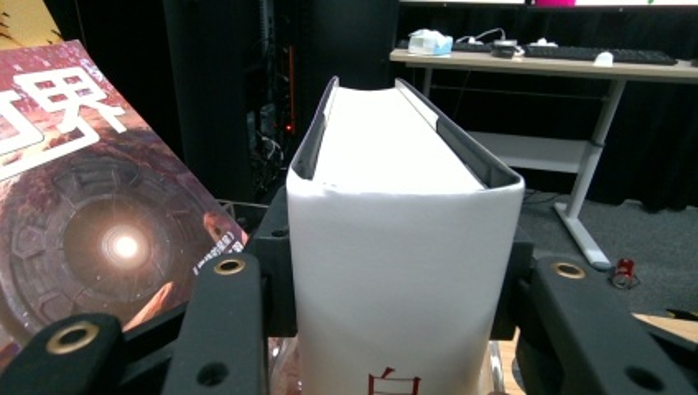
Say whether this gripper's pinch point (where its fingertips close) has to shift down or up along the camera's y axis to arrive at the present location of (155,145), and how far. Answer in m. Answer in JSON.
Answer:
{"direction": "up", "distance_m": 0.037}

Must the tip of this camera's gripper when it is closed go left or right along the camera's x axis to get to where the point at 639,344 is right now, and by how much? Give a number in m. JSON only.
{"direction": "right", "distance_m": 0.035}

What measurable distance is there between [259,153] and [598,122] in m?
1.45

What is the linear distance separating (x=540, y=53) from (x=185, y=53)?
117.8 centimetres

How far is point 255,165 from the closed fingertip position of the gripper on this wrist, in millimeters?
1483

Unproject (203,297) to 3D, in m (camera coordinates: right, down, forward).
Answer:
(-0.025, 0.018, 0.063)

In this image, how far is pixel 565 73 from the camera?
3.601 ft

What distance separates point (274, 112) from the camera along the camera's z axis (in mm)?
1771

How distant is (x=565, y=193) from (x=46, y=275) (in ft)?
7.03

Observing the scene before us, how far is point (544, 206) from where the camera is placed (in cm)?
181.6

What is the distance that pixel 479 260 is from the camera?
0.209 ft

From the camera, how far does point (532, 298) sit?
0.235 ft

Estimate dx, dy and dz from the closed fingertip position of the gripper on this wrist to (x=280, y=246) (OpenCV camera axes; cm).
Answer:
(-2.3, 0.4, -3.6)

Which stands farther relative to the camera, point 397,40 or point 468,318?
point 397,40

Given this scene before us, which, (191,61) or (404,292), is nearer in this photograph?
(404,292)

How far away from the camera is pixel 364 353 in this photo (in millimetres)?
70

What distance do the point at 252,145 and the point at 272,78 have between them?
42.9 centimetres

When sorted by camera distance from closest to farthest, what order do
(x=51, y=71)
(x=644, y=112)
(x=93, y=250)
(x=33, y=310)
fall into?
(x=33, y=310) → (x=93, y=250) → (x=51, y=71) → (x=644, y=112)

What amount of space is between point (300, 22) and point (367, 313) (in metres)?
1.80

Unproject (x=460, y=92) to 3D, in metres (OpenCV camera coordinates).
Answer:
(0.517, -0.480, 1.643)

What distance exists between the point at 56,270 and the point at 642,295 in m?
1.68

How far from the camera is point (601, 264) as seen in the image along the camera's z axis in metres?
1.39

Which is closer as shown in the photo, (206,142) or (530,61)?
(530,61)

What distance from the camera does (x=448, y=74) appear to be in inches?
63.00

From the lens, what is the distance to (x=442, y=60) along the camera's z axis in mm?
1138

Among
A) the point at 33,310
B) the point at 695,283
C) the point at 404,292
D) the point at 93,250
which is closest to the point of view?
the point at 404,292

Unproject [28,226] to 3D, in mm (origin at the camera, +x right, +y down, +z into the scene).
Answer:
(-128, 12, 142)
